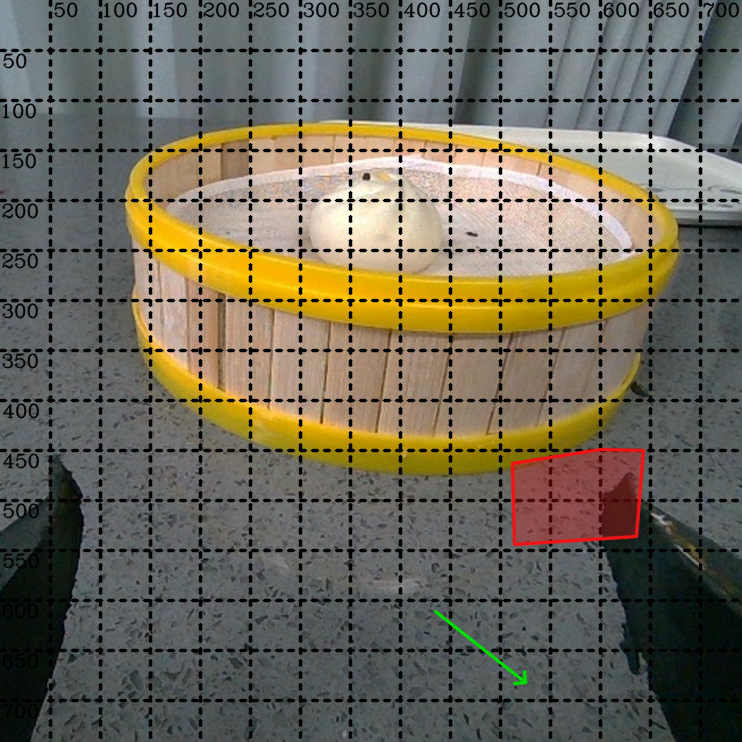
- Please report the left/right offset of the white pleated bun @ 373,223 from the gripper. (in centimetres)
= 3.0 to the right
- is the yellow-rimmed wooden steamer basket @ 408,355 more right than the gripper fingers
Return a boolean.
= True
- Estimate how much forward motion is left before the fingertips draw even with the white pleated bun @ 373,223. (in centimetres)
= 17.5
